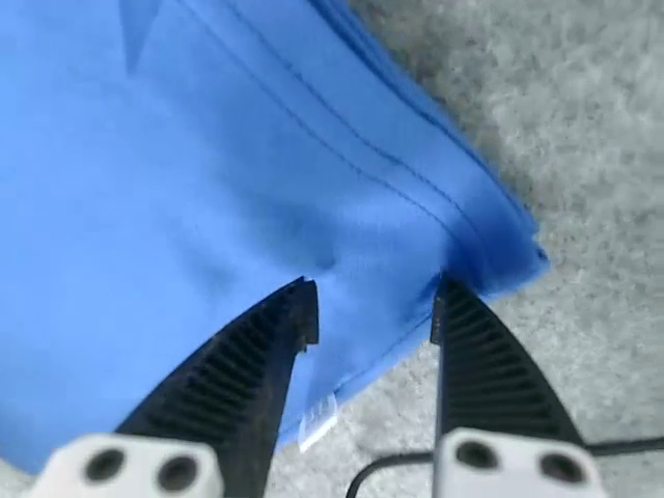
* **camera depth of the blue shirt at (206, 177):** 12 centimeters
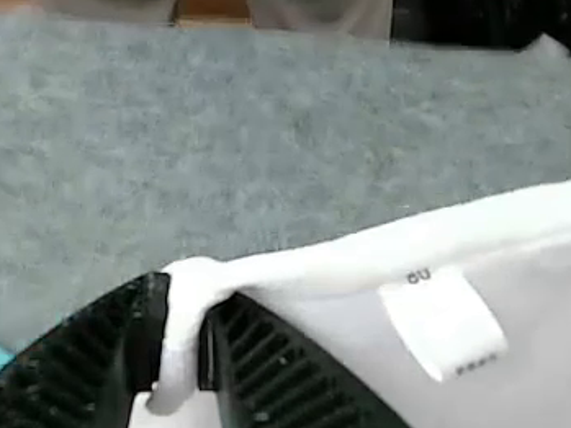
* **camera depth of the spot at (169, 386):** 13 centimeters
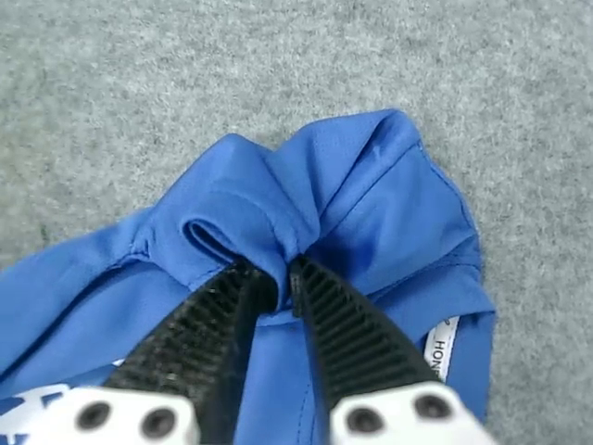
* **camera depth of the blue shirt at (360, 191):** 15 centimeters
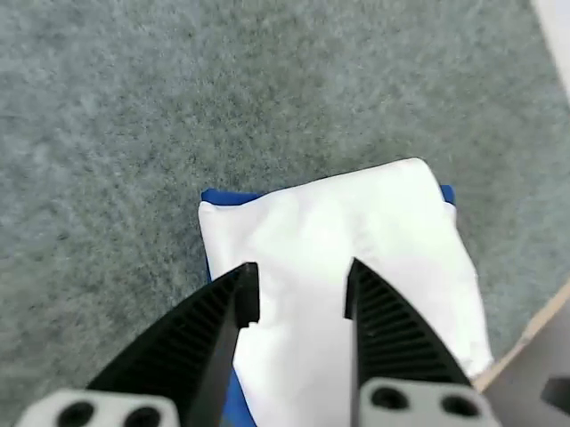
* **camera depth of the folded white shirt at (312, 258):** 25 centimeters
